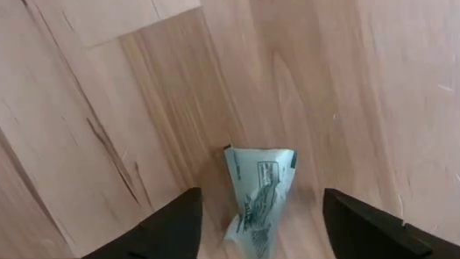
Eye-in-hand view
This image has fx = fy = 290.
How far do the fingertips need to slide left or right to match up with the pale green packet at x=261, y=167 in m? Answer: Best guess: 0.002m to the left.
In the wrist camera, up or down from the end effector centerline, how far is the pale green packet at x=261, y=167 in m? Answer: Target offset 0.009m up.
